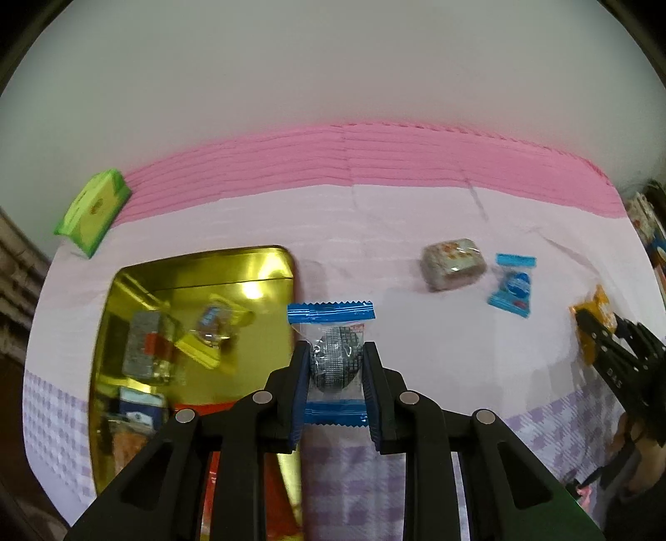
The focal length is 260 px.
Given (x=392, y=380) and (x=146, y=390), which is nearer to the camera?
(x=392, y=380)

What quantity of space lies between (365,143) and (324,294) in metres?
0.225

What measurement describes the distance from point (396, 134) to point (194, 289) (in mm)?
326

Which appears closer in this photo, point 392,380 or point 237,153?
point 392,380

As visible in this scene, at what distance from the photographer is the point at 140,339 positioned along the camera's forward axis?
0.539 ft

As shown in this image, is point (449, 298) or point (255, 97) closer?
point (449, 298)

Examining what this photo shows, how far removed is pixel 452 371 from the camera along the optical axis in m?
0.171

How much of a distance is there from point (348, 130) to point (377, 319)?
27.6 centimetres

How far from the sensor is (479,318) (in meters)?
0.188

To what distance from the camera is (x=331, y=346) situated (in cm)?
11.5

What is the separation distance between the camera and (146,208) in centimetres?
28.6

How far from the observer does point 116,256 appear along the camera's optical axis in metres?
0.246

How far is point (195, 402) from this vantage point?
0.167 meters

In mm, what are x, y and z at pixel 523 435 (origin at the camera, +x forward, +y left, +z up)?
(135, -153, -124)

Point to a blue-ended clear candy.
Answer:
(333, 353)

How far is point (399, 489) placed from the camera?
0.428 feet

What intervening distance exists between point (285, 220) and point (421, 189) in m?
0.153

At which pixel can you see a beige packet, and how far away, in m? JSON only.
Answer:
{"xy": [452, 263], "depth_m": 0.188}

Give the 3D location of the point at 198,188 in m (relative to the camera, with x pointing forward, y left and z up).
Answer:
(0.291, 0.180, 0.124)
